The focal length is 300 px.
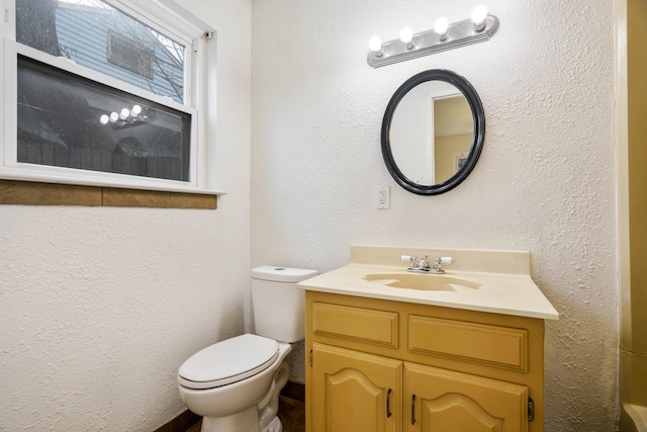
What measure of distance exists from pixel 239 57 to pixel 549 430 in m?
2.53

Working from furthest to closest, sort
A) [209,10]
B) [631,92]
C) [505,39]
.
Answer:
[209,10] → [505,39] → [631,92]

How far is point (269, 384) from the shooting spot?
1.37 metres

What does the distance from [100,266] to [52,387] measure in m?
0.44

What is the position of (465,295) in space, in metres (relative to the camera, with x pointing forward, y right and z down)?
(1.02, 0.48, 0.27)

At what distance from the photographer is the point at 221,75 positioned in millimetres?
1793

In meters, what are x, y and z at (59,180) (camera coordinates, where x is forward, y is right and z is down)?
(1.06, -0.93, -0.12)

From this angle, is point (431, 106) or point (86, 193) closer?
point (86, 193)

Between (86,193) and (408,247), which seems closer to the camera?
(86,193)

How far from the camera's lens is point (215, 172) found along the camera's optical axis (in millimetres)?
1761

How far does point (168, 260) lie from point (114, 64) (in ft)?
3.06

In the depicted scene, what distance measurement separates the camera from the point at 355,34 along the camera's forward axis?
66.8 inches

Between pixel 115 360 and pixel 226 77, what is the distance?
158 cm

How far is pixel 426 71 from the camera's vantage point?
1.50 meters

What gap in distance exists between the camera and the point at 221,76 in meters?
1.79

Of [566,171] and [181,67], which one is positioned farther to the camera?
[181,67]

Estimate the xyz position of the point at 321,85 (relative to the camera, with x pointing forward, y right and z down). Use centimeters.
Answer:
(178, -1, -77)

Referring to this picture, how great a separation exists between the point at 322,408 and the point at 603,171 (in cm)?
146

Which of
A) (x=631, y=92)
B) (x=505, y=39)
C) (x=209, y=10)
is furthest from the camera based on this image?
(x=209, y=10)

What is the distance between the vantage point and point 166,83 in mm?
1627

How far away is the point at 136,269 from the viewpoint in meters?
1.33

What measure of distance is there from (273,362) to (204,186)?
1047 millimetres

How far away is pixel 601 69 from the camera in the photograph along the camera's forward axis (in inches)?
48.1
